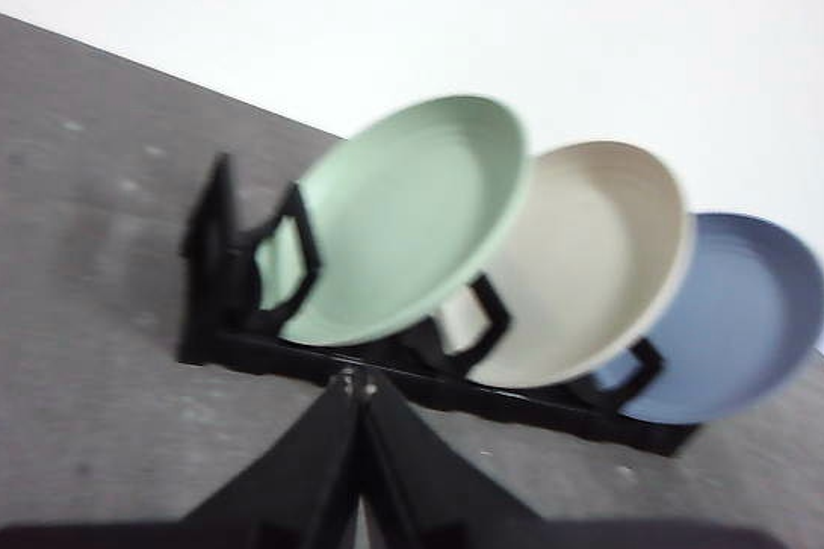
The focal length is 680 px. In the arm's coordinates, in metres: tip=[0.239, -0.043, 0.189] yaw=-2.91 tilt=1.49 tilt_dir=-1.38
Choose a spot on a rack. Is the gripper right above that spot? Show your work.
Rack: pixel (378, 359)
Going straight down, the gripper lands: below the image
Gap right in the image ≈ 0.085 m
Gap up in the image ≈ 0.268 m
Image right, in the arm's axes = (cos(yaw), sin(yaw)) = (cos(-2.91), sin(-2.91)) = (-0.973, -0.230)
Image up, in the arm's axes = (-sin(yaw), cos(yaw)) = (0.230, -0.973)
Move = gap right · image right + gap up · image up = 0.085 · (-0.973, -0.230) + 0.268 · (0.230, -0.973) = (-0.021, -0.280) m
New position = tip + move = (0.239, -0.043) + (-0.021, -0.280) = (0.218, -0.323) m
Distance to move = √((-0.021)² + (-0.280)²) = 0.281 m
Lined up (within 0.02 m)? 0.281 ≥ 0.02, so no
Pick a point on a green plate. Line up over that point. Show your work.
Green plate: pixel (401, 223)
Going straight down, the gripper lands: below the image
Gap right in the image ≈ 0.065 m
Gap up in the image ≈ 0.309 m
Image right, in the arm's axes = (cos(yaw), sin(yaw)) = (cos(-2.91), sin(-2.91)) = (-0.973, -0.230)
Image up, in the arm's axes = (-sin(yaw), cos(yaw)) = (0.230, -0.973)
Move = gap right · image right + gap up · image up = 0.065 · (-0.973, -0.230) + 0.309 · (0.230, -0.973) = (0.008, -0.316) m
New position = tip + move = (0.239, -0.043) + (0.008, -0.316) = (0.247, -0.359) m
Distance to move = √(0.008² + (-0.316)²) = 0.316 m
Lined up before the move (within 0.02 m)? 0.316 ≥ 0.02, so no
